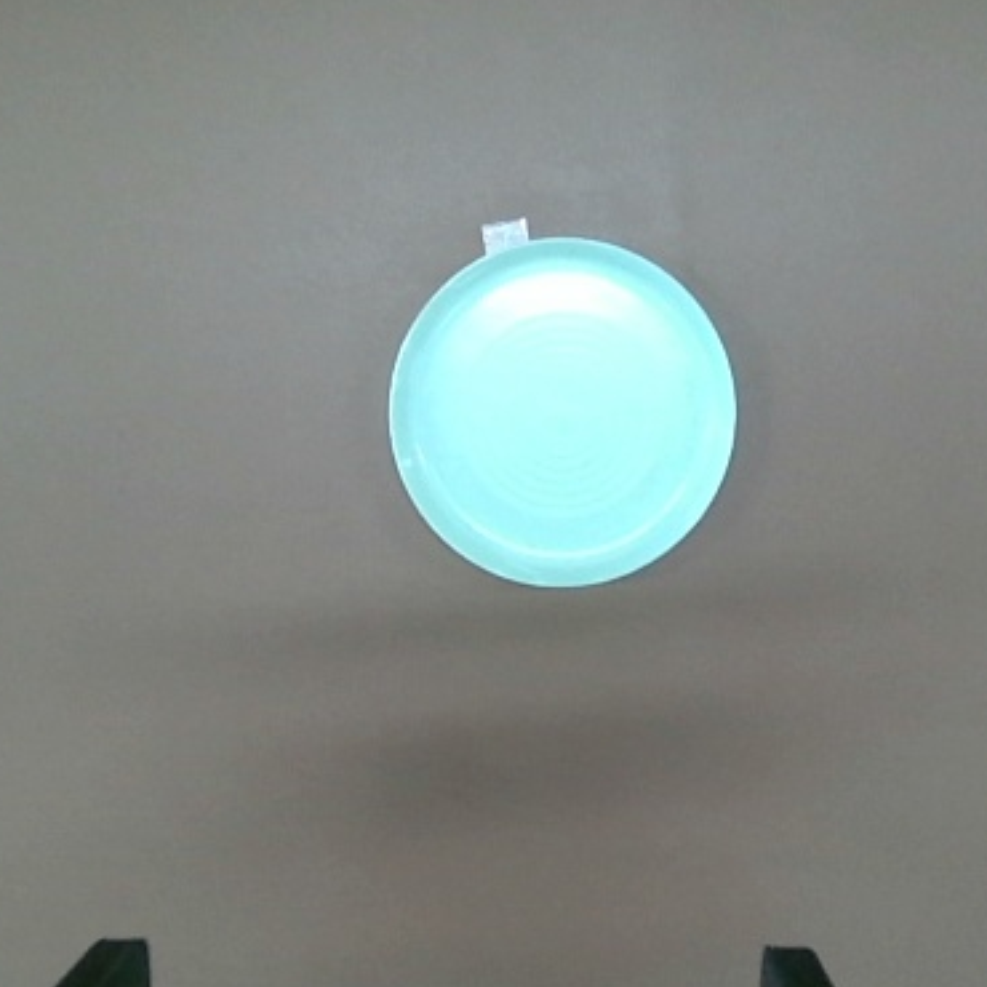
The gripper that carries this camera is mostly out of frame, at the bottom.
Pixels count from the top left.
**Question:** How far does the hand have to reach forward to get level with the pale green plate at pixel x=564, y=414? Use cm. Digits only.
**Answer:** 41.4

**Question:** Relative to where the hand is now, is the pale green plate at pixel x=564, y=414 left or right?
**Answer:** right

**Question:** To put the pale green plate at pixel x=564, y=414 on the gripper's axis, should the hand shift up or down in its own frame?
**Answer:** up

